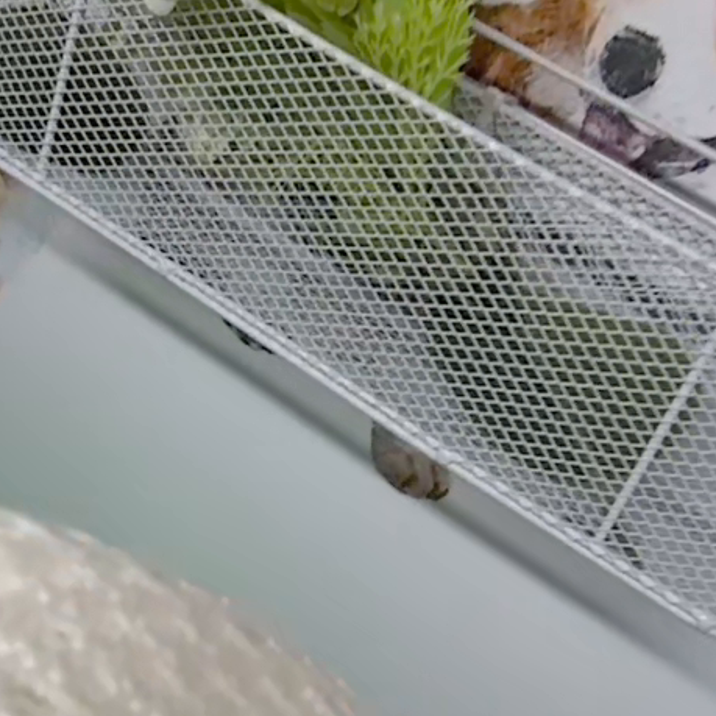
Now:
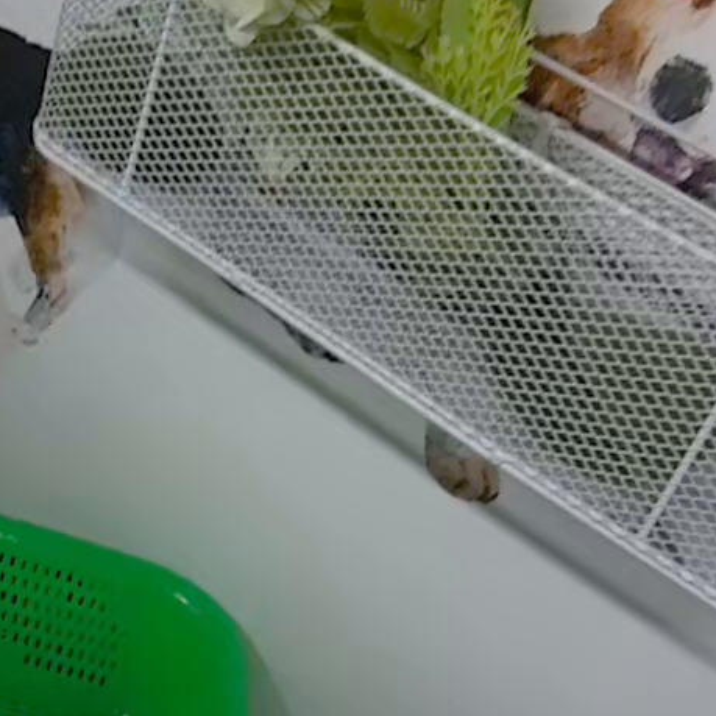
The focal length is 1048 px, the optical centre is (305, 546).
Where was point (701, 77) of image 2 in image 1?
[652, 48]
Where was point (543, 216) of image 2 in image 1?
[488, 198]
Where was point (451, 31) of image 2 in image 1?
out of view
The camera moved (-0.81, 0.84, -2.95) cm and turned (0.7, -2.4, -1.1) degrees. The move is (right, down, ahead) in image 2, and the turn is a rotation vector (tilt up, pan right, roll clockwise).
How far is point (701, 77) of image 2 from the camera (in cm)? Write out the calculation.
Same point in image 1: (652, 48)
Lens distortion: small, but non-square pixels can throw off triangulation
Estimated depth ≈ 46.3 cm
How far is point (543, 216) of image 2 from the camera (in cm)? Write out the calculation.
Same point in image 1: (488, 198)
Lens distortion: small, but non-square pixels can throw off triangulation
Estimated depth ≈ 38.3 cm
